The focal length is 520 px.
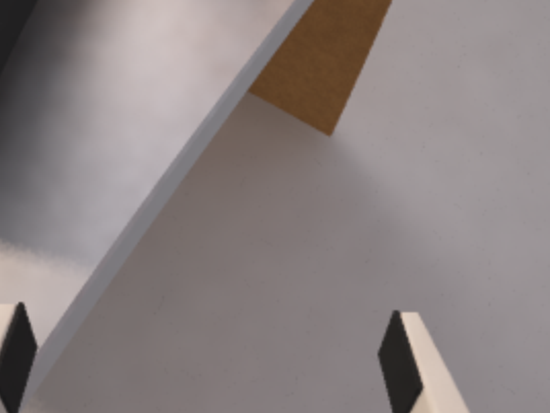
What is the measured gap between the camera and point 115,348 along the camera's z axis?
38.12 inches

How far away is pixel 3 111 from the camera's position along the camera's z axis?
0.757 feet

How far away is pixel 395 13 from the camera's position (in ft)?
4.454

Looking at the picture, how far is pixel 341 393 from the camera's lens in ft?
3.268

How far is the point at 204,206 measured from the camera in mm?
1094

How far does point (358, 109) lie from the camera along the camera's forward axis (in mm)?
1227

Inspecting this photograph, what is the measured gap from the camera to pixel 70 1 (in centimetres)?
25.9

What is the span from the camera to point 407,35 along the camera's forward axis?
4.374 ft

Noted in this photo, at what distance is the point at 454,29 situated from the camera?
1369 mm

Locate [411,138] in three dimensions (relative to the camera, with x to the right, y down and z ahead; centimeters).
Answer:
(33.1, -16.2, 121.9)

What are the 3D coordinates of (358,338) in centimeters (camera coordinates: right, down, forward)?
(17.5, 26.8, 104.0)

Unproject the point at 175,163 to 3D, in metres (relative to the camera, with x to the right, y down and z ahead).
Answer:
(-0.045, -0.020, 0.234)
